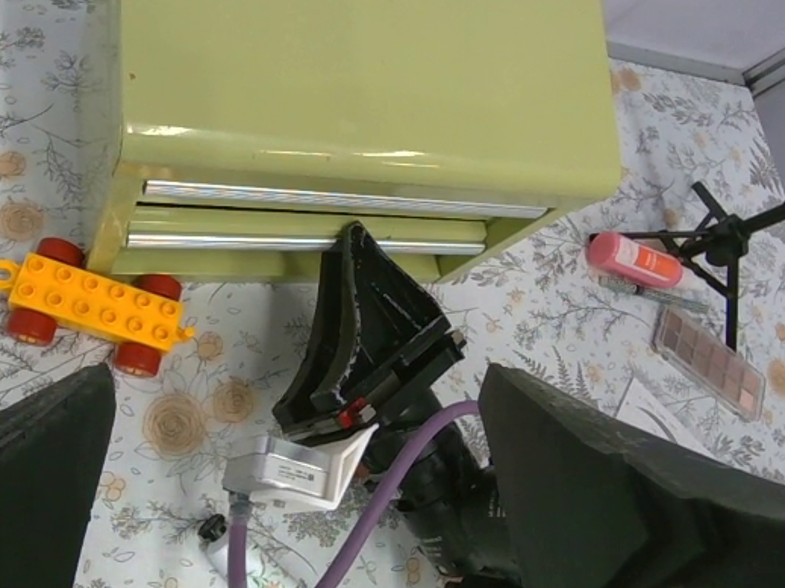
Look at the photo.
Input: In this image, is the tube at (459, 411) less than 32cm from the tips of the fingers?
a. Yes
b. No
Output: a
